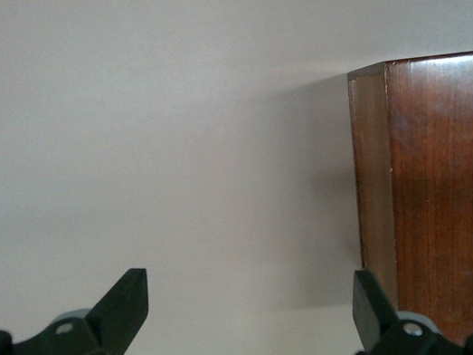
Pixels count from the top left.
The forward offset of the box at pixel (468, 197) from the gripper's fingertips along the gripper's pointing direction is 8.5 inches.
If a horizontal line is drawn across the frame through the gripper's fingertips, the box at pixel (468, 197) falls above it.
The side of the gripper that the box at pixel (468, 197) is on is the right.
